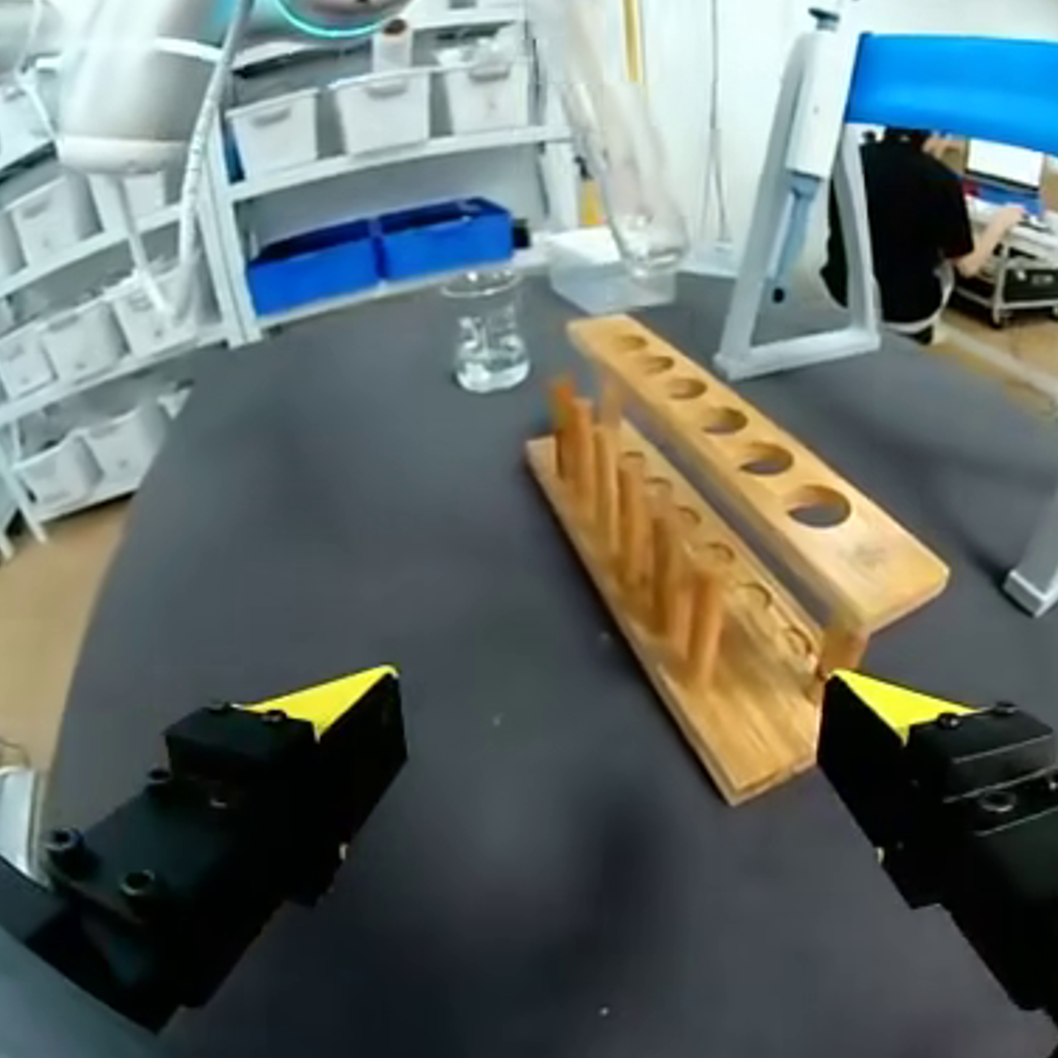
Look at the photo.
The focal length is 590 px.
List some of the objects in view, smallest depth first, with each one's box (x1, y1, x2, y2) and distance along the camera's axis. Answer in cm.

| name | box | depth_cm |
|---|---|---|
| wooden test tube rack | [528, 317, 949, 803] | 21.4 |
| white plastic bin | [227, 90, 317, 180] | 134.1 |
| white box | [331, 70, 432, 154] | 136.6 |
| white metal shelf | [230, 123, 570, 205] | 143.7 |
| white box | [443, 59, 530, 135] | 150.1 |
| blue plastic bin | [247, 219, 379, 317] | 152.4 |
| white box | [81, 401, 166, 483] | 152.7 |
| blue plastic bin | [379, 199, 514, 281] | 164.9 |

